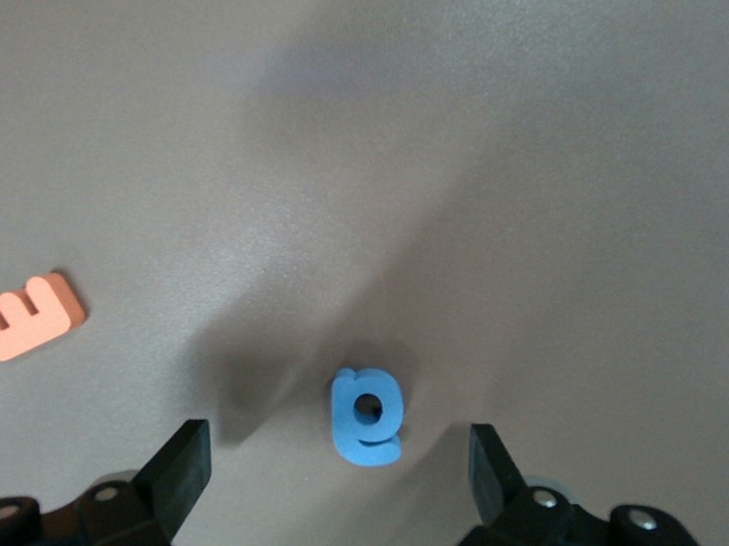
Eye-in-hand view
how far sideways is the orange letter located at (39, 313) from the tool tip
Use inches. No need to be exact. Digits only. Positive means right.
-4
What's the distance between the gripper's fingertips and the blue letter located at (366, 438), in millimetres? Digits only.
21
